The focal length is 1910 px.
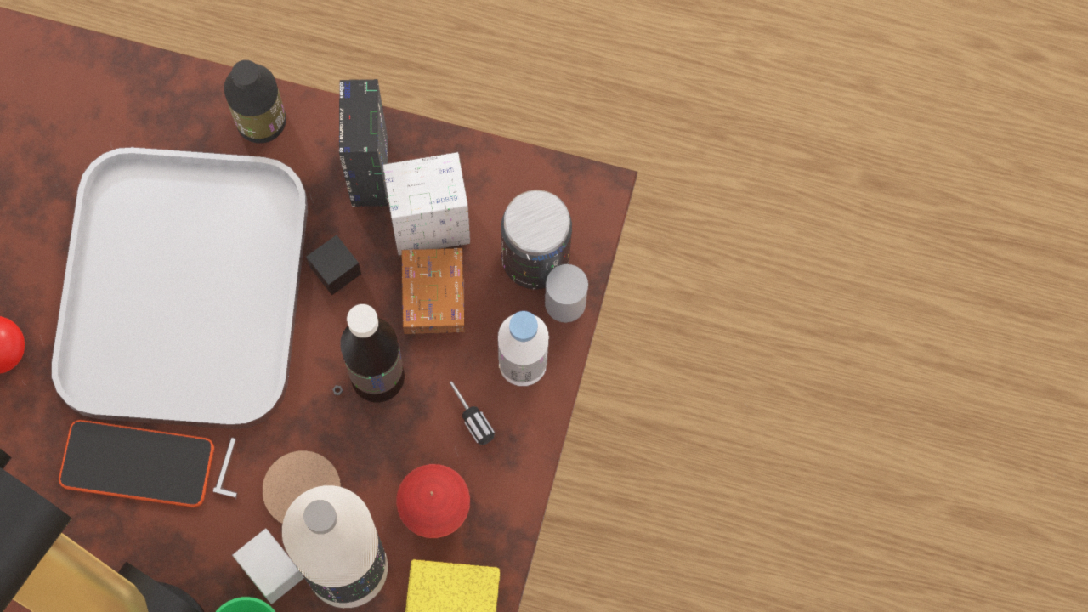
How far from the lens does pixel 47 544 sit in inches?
67.08

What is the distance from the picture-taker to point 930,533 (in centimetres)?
292.3

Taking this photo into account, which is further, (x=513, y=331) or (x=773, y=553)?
(x=773, y=553)

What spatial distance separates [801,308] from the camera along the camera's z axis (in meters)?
3.023

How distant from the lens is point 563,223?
2.053 m

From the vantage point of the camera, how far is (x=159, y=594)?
6.231 feet

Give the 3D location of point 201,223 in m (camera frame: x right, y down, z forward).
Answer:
(-0.392, -0.094, 2.182)

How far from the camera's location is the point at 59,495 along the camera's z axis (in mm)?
2092

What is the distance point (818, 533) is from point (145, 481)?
3.943 ft

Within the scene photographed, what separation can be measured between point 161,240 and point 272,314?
0.509 ft

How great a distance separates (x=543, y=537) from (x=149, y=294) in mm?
950

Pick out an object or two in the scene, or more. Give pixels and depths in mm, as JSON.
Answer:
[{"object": "box", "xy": [427, 202], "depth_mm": 2060}, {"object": "cylinder", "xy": [566, 292], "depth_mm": 2094}]

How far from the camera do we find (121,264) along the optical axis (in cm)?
216.6

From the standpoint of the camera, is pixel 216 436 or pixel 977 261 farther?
pixel 977 261

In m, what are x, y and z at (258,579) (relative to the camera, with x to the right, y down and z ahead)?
(-0.301, 0.289, 2.018)

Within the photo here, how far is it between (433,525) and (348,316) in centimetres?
26.1

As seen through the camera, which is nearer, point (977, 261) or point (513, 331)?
point (513, 331)

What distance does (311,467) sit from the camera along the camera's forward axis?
210.2 centimetres
